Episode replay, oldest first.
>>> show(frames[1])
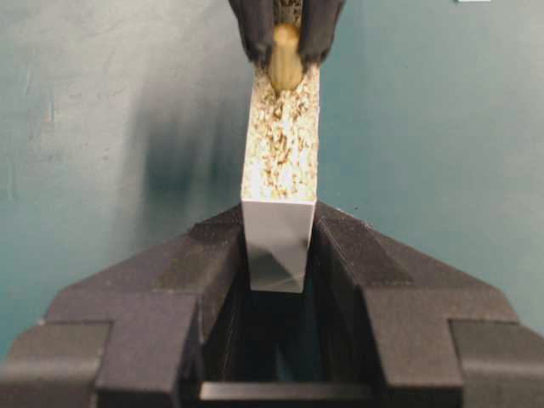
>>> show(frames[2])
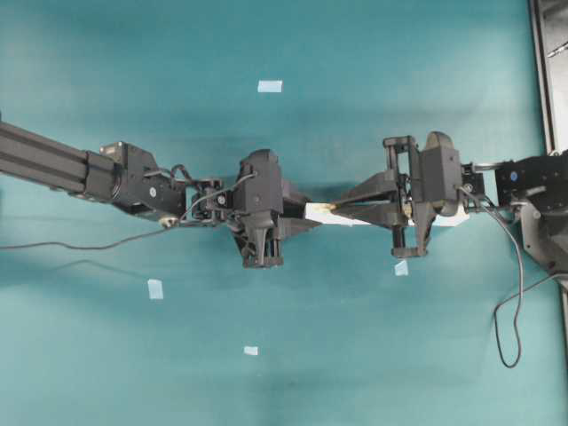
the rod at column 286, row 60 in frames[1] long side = 0.014 m
